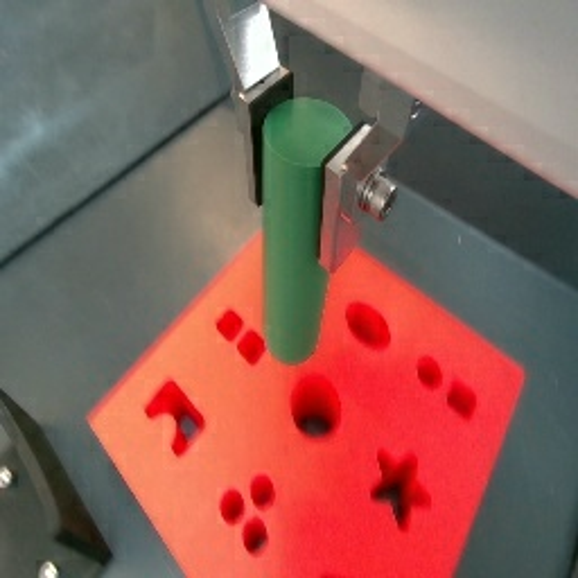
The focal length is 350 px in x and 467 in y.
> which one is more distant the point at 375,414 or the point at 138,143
The point at 138,143.
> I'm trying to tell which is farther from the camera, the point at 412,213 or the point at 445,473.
The point at 412,213.
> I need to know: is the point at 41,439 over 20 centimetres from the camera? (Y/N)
Y.
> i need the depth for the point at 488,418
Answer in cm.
Approximately 24.3 centimetres.
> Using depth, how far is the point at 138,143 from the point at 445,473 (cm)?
Approximately 45.7 centimetres.
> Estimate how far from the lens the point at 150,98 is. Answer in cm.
Approximately 48.7 centimetres.
